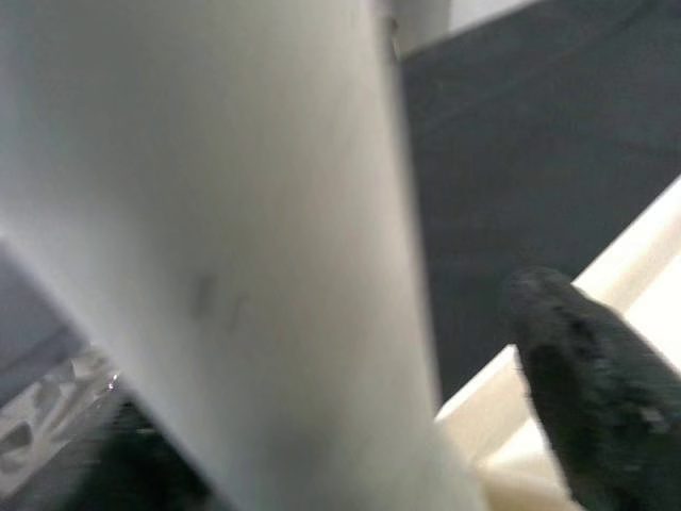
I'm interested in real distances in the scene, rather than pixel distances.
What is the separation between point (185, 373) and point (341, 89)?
1.72 inches

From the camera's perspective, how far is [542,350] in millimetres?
77

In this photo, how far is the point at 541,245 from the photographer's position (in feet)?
0.788

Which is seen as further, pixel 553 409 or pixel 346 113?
pixel 553 409

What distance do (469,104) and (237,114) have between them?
435mm

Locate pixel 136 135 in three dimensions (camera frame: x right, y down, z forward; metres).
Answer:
(-0.022, -0.013, 0.046)

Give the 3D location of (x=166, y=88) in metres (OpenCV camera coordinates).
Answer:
(-0.018, -0.017, 0.045)

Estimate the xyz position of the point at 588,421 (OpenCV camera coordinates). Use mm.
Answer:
(38, 26, 66)

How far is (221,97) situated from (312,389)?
0.041 metres

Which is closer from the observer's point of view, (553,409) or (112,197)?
(112,197)

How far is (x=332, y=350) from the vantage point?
0.062 metres

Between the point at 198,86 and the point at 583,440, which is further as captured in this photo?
the point at 583,440

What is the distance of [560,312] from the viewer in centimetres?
7.6

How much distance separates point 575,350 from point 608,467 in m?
0.017

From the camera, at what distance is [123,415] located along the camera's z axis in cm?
6.6

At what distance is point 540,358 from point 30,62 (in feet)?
0.274

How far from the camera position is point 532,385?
0.260 feet

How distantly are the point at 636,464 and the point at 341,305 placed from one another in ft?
0.155

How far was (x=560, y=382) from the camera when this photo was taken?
72 millimetres

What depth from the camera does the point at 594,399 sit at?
6.5cm

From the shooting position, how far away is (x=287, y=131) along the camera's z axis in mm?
50
